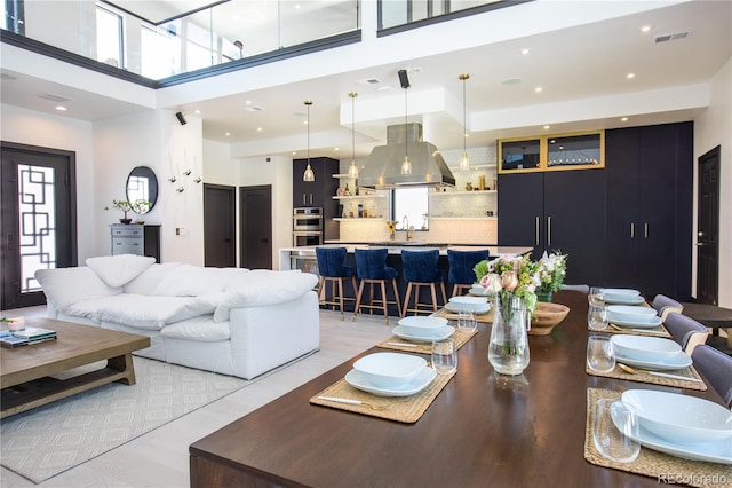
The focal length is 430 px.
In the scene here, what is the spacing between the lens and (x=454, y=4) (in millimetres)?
4641

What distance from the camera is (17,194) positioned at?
6.67 m

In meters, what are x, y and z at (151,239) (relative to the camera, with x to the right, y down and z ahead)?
(-3.34, -0.06, 6.72)

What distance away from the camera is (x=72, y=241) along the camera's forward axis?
7.26 metres

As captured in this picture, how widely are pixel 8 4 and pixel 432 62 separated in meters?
5.24

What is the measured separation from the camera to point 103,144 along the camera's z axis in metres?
7.42

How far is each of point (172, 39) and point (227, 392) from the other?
5919mm

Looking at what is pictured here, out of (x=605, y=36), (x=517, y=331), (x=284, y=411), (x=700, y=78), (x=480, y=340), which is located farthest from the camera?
(x=700, y=78)

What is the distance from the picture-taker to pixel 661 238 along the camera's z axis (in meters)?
6.90

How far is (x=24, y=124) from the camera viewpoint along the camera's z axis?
22.0ft

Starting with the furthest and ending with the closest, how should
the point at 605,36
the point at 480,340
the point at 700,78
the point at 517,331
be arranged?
the point at 700,78 → the point at 605,36 → the point at 480,340 → the point at 517,331

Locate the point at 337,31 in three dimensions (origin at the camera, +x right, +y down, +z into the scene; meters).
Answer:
(-0.36, -2.73, 5.55)

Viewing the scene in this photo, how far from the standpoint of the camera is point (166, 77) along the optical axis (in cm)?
674

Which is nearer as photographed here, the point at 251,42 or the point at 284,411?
the point at 284,411

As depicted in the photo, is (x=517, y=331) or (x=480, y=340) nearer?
(x=517, y=331)

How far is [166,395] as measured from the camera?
3.14 metres

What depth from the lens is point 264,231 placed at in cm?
985

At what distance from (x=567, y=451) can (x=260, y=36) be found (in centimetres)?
636

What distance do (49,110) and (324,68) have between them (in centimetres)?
474

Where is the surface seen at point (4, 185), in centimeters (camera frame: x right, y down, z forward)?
(-544, -88, 648)

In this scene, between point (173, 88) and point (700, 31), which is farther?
point (173, 88)

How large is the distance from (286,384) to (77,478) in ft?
4.85

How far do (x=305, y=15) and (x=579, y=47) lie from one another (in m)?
3.48
